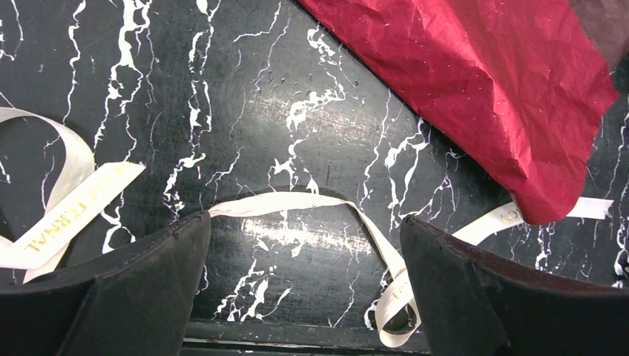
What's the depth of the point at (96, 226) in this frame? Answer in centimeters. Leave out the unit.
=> 26.8
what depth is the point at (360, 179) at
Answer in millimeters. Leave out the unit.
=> 321
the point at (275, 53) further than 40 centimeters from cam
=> Nope
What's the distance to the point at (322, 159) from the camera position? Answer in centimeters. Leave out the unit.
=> 31.0
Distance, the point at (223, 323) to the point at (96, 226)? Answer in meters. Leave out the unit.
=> 0.144
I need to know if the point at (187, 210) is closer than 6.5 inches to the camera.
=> Nope
